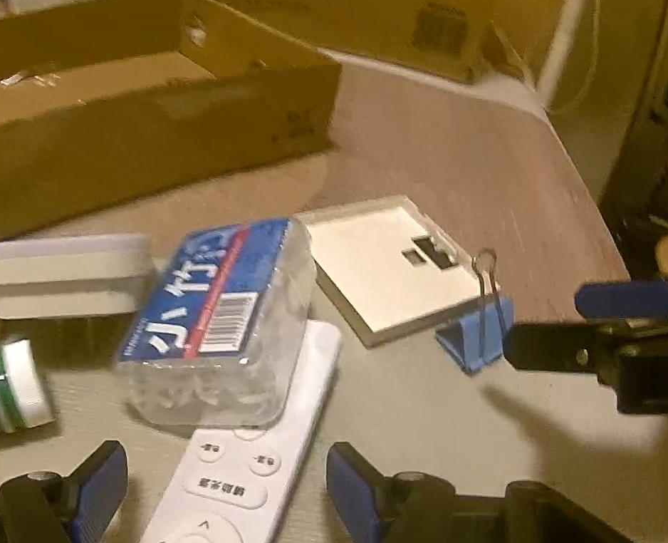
Query: Please compare the spot at pixel (34, 490) and the spot at pixel (506, 433) and say which is nearer to the camera.
Result: spot at pixel (34, 490)
Query: Figure out whether the spot at pixel (470, 310) or the spot at pixel (240, 158) is nearer the camera.
Result: spot at pixel (470, 310)
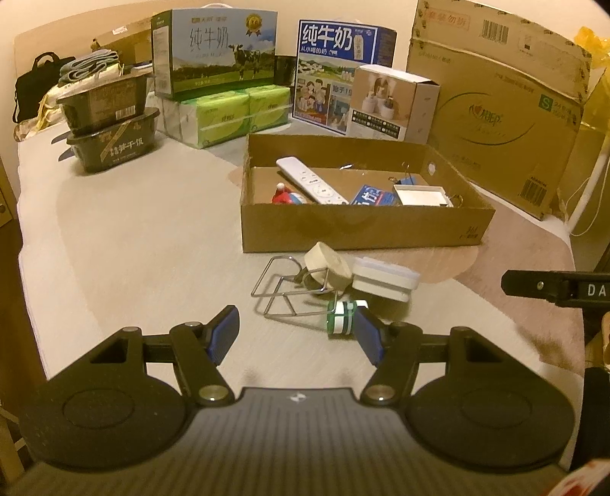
Query: Please compare the spot at pixel (79, 341) and the spot at pixel (496, 334) and say which is nearer to the camera.
Result: spot at pixel (79, 341)
Query: Figure out whether the spot at pixel (299, 310) or the spot at pixel (456, 335) is nearer the camera.
Result: spot at pixel (456, 335)
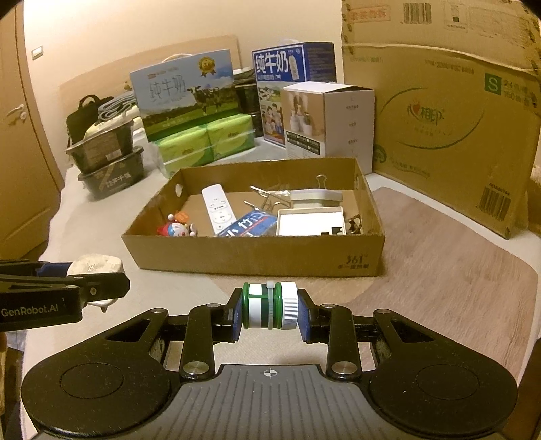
Query: Please compare the spot at pixel (67, 334) and the spot at pixel (384, 184) and say which is nearer to the camera.
Result: spot at pixel (67, 334)
Query: Figure out whether the spot at pixel (446, 314) or the spot at pixel (432, 282) is nearer the camera.
Result: spot at pixel (446, 314)
